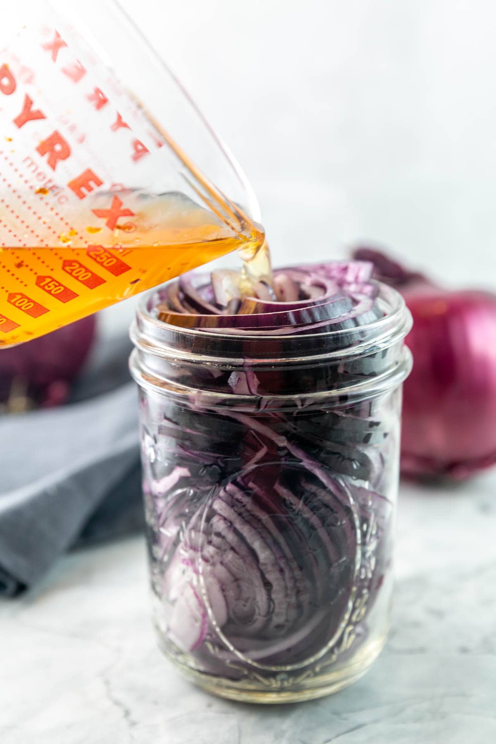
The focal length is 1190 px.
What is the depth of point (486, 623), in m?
0.440
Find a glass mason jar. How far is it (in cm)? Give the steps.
Position in the image: (270, 499)
Endpoints: (270, 335), (270, 702)
Apparent size = 702 − 335 = 367 px
Physical size ≈ 11.4 cm
Depth = focal length × physical size / apparent size = 1190 × 11.4 / 367 = 37.0 cm
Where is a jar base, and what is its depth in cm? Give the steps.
Position in the image: (286, 694)
Endpoints: (184, 676), (371, 665)
Apparent size = √((371 − 184)² + (676 − 665)²) = 187 px
Physical size ≈ 6.2 cm
Depth = focal length × physical size / apparent size = 1190 × 6.2 / 187 = 39.5 cm
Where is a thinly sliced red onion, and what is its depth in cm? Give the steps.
Position in the image: (266, 304)
Endpoints: (157, 308), (375, 294)
Apparent size = √((375 − 157)² + (308 − 294)²) = 218 px
Physical size ≈ 7.0 cm
Depth = focal length × physical size / apparent size = 1190 × 7.0 / 218 = 38.2 cm
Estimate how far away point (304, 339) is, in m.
0.353
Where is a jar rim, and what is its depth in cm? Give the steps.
Position in the image: (266, 342)
Endpoints: (132, 340), (409, 329)
Apparent size = √((409 − 132)² + (340 − 329)²) = 277 px
Physical size ≈ 8.4 cm
Depth = focal length × physical size / apparent size = 1190 × 8.4 / 277 = 36.1 cm
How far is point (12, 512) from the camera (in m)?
0.470
